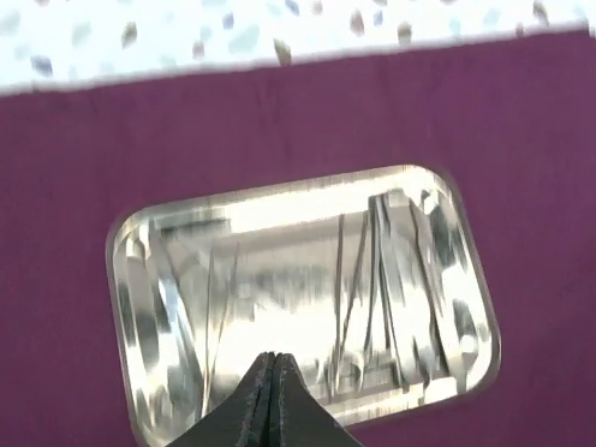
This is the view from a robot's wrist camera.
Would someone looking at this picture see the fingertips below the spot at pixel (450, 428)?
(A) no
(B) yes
A
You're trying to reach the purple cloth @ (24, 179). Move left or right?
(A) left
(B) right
A
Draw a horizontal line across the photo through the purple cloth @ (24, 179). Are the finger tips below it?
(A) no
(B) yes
B
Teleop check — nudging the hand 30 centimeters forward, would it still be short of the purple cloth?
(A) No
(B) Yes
A
